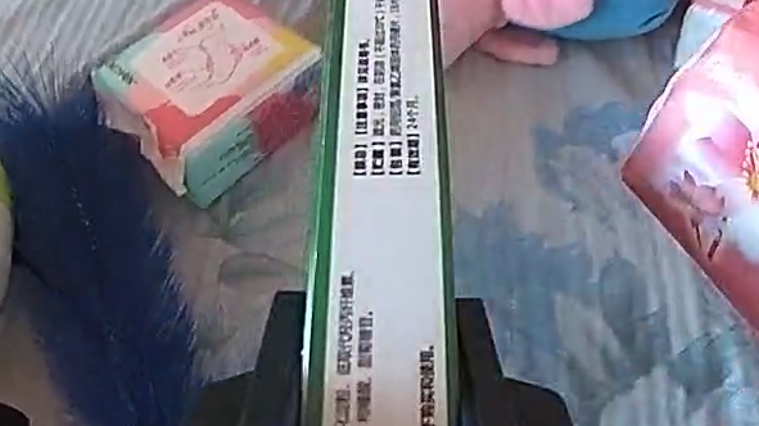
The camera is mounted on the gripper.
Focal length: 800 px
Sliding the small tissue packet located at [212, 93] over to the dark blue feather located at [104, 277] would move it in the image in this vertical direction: down.
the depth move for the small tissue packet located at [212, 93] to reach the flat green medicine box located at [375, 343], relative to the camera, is closer
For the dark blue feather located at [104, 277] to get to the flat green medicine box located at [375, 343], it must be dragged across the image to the right.
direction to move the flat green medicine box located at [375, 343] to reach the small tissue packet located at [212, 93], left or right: left
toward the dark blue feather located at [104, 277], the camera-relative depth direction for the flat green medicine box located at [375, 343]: farther
